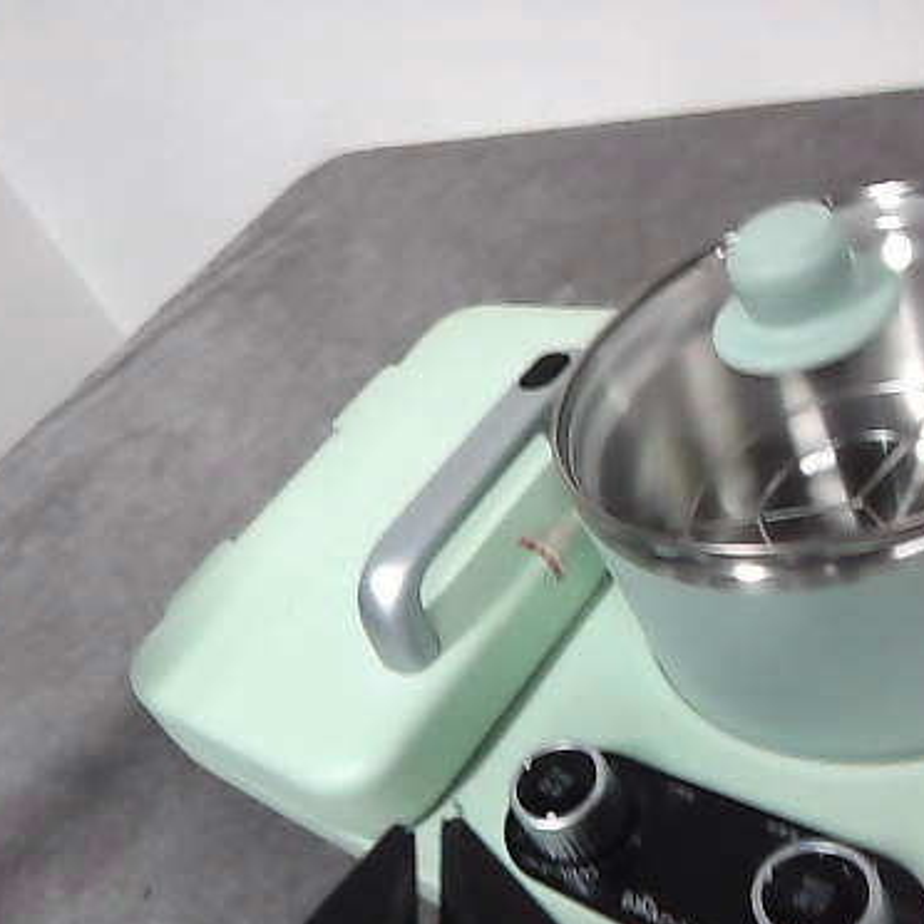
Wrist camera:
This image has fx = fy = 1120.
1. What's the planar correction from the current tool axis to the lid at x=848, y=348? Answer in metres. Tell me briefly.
You'd go 0.108 meters to the right and 0.026 meters up.
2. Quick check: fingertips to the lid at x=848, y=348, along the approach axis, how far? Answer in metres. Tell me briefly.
Looks like 0.186 meters.
